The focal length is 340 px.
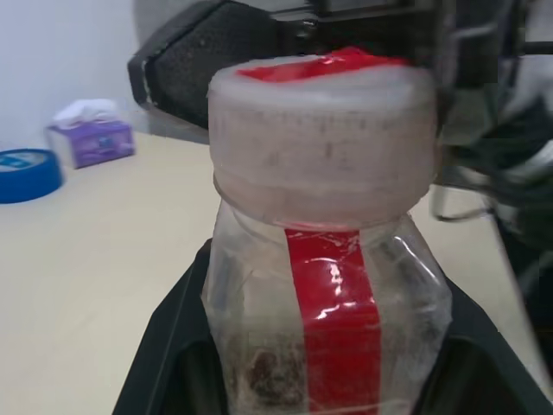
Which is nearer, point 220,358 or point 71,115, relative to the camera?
point 220,358

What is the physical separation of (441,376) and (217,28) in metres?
0.084

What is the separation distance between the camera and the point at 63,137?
1.883ft

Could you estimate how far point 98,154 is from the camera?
609mm

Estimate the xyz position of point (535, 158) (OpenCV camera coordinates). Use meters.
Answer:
(0.152, -0.030, 0.199)

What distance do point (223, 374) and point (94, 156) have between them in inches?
25.23

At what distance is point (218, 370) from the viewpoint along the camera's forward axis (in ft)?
0.204

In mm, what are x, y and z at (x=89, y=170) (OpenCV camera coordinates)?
(-330, -67, 593)

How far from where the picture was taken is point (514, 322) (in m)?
0.325

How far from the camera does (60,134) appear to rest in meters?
0.578

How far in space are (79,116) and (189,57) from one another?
64.3 cm

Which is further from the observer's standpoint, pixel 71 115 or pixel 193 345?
pixel 71 115

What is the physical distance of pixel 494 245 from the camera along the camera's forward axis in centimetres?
43.8

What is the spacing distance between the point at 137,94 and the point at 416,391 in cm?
7.6

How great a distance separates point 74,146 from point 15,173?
0.396 feet

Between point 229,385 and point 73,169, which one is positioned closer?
point 229,385

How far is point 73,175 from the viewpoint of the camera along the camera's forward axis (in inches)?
22.52

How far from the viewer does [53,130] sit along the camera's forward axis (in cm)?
58.9

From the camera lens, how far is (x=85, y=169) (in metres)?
0.595

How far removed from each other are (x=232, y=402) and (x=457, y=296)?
0.163 feet

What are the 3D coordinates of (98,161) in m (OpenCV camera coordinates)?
(-0.326, -0.087, 0.614)
